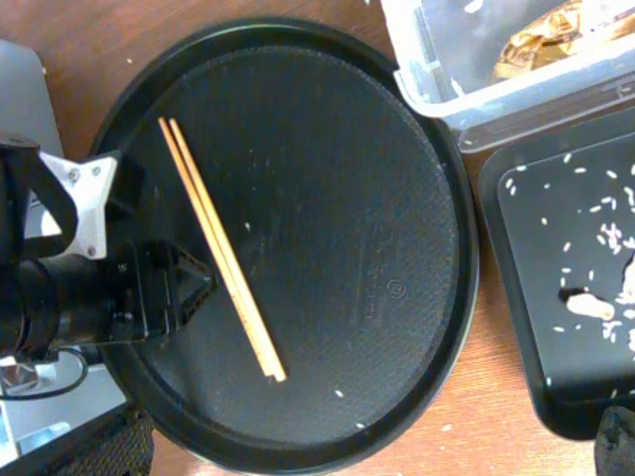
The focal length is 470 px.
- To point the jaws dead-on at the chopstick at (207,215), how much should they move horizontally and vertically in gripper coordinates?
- To line the gripper up with the chopstick at (207,215) in its own frame, it should move 14.2 centimetres to the left and 6.1 centimetres down.
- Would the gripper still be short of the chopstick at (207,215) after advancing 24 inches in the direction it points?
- no
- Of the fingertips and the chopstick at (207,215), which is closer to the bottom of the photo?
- The fingertips are closer to the bottom edge than the chopstick at (207,215).
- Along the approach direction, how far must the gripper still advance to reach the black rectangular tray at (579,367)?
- Approximately 18.7 centimetres.
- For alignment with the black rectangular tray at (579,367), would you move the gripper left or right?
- The black rectangular tray at (579,367)? right.
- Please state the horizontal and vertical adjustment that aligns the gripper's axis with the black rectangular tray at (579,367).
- It's 14.0 centimetres to the right and 12.8 centimetres down in the gripper's frame.
